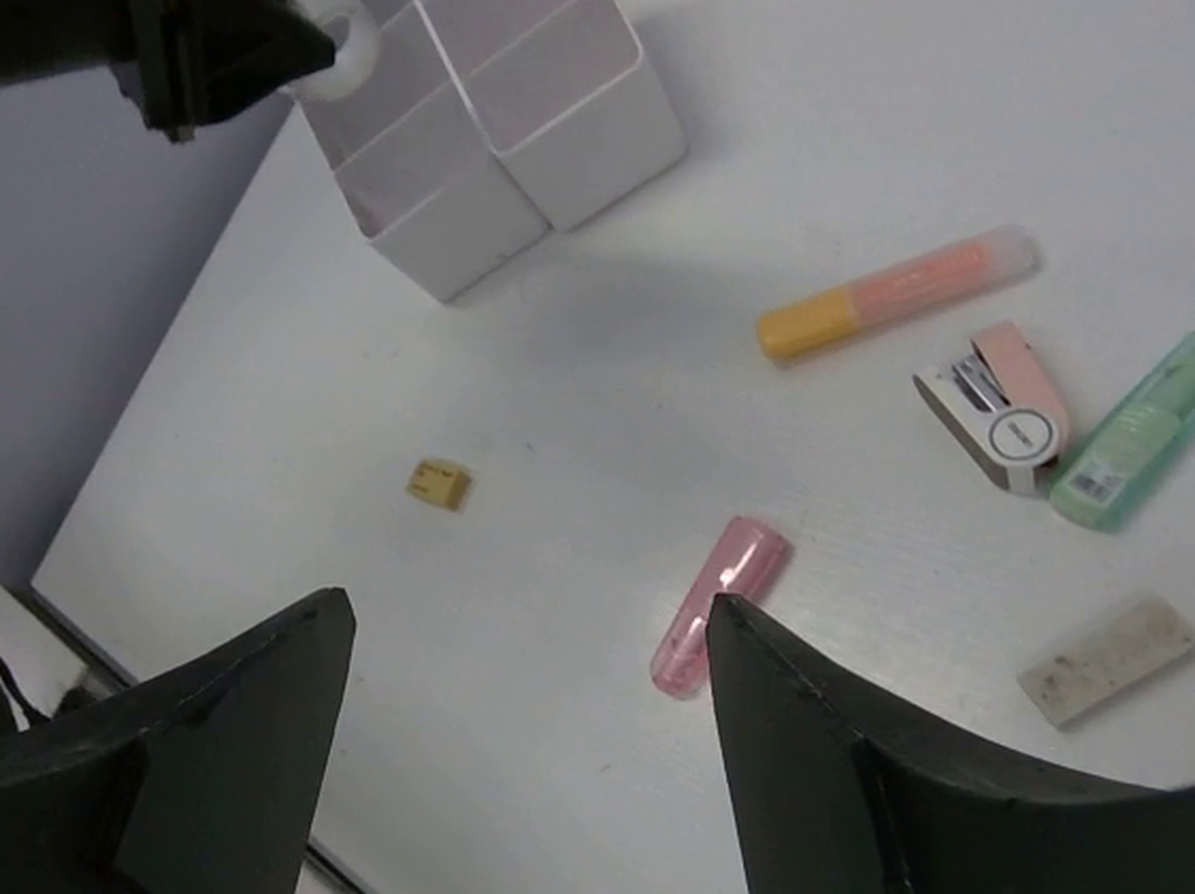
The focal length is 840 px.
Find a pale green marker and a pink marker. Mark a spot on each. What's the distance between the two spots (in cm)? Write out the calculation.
Pale green marker: pixel (1147, 431), depth: about 29.8 cm
Pink marker: pixel (748, 554), depth: about 36.0 cm
Gap across the image: about 13.9 cm
Depth gap = 36.0 - 29.8 = 6.2 cm
Distance = sqrt(gap across the image^2 + depth gap^2) = sqrt(13.9^2 + 6.2^2) = 15.2 cm
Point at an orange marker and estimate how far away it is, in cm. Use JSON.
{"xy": [976, 265], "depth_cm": 35.3}
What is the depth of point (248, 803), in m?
0.10
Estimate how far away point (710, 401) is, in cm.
41.3
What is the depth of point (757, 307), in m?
0.42
